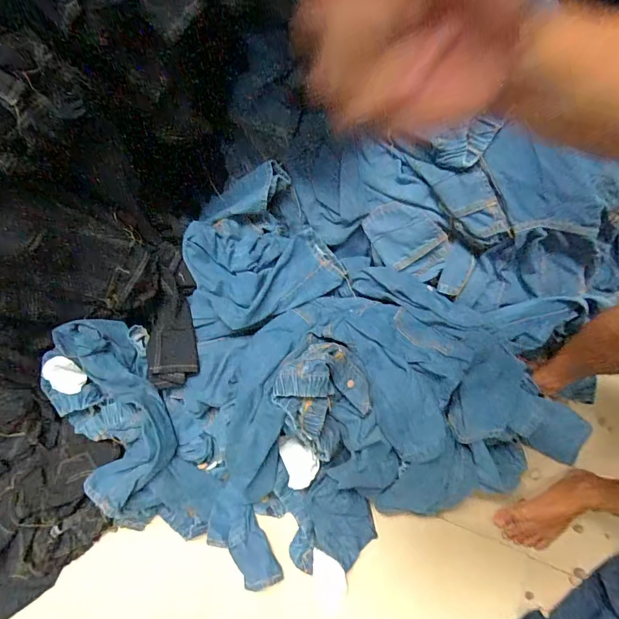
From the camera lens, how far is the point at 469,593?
0.865m

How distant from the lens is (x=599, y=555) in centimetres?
87.7

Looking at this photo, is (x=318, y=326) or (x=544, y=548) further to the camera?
(x=544, y=548)

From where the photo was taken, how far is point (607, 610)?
32.52 inches

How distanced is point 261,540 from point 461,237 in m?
0.729

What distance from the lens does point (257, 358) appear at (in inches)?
28.21

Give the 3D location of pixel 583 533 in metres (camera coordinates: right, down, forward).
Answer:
(0.607, 0.498, 0.896)

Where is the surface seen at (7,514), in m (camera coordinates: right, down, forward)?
(-0.643, 0.436, 0.812)

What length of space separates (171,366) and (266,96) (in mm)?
497

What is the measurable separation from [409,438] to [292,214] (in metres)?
0.481

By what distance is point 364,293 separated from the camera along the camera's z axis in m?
0.763

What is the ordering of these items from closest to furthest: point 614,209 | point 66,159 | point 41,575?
1. point 66,159
2. point 614,209
3. point 41,575

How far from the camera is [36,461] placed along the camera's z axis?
2.792ft

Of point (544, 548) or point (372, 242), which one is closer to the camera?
point (372, 242)

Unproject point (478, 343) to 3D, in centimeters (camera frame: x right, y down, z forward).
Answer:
(29.5, 5.9, 71.0)

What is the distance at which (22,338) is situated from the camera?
2.570ft

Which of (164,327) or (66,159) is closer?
(66,159)

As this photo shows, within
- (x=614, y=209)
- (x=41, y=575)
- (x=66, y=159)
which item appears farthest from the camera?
(x=41, y=575)

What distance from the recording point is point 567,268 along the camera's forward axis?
77.9cm

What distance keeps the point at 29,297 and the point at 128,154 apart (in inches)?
13.24

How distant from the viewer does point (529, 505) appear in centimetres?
87.7

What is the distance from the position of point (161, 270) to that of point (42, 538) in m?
0.608
